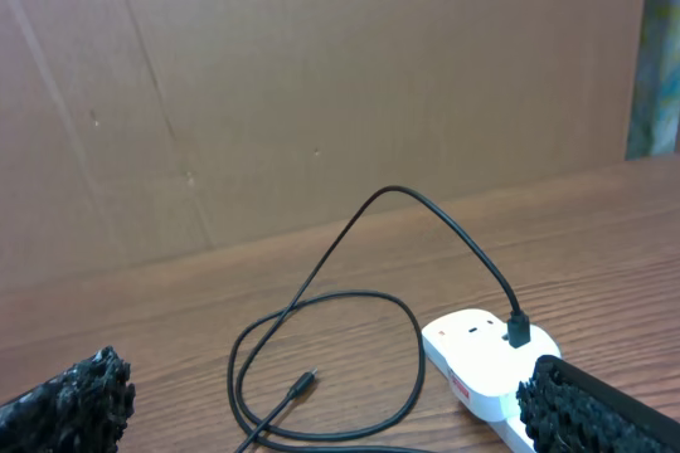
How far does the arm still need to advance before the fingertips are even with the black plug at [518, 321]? Approximately 5.3 in.
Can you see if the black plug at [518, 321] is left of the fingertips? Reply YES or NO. NO
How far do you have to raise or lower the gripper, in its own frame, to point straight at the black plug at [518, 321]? Down 3.5 in.
